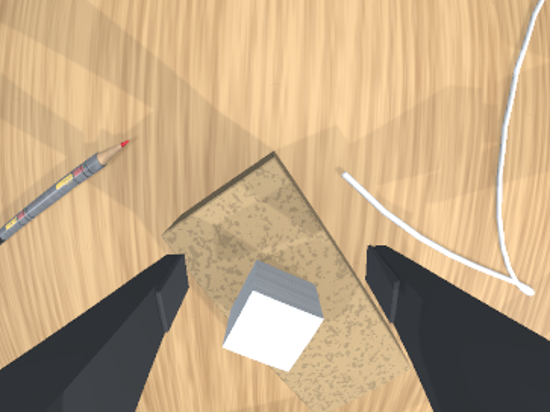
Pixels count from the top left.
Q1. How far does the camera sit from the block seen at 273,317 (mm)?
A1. about 125 millimetres

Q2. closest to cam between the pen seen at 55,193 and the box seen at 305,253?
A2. the box

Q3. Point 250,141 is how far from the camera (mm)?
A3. about 179 millimetres

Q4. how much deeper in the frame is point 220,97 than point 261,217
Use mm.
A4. about 26 millimetres

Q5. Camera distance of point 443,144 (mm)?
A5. about 179 millimetres

